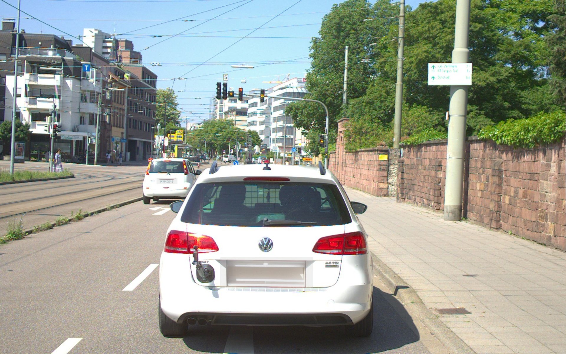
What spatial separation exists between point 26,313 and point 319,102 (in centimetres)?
6719

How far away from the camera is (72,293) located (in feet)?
35.5

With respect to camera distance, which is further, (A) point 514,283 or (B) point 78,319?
(A) point 514,283

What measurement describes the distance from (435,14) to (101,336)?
58463 mm

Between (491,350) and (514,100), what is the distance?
55.4 meters

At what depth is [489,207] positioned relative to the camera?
22.1 metres

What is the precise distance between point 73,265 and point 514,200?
9658mm

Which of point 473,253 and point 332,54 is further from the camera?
point 332,54

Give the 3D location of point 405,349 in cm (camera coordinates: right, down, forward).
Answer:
(98, 139, 799)

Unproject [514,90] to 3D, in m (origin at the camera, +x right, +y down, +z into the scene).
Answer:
(14.65, -5.16, 63.43)

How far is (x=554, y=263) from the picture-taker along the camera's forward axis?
46.0 feet

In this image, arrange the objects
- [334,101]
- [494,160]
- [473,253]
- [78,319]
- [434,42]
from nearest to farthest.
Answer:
[78,319]
[473,253]
[494,160]
[434,42]
[334,101]

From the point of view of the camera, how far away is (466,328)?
8.80 metres

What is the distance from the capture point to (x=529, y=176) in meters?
18.8

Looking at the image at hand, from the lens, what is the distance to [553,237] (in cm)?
1693

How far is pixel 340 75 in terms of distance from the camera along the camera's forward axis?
244 feet

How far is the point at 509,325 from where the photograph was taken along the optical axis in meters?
8.96

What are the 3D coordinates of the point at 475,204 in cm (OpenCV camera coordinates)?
(458, 73, 2386)

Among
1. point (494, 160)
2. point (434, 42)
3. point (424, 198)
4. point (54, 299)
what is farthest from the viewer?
point (434, 42)

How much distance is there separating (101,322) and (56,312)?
714 mm

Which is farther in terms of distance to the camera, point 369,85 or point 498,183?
point 369,85

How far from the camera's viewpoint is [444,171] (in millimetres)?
28469

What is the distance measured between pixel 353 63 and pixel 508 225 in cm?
5369
